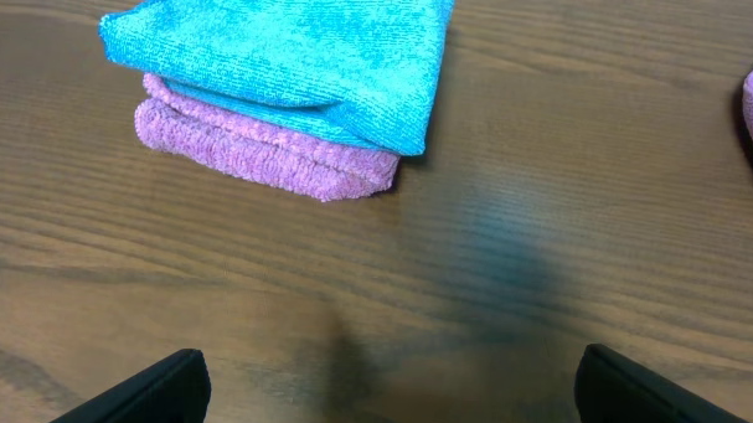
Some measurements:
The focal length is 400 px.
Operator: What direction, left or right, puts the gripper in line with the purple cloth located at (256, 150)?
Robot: Left.
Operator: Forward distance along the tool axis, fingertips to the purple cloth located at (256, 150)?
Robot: Approx. 0.140 meters.
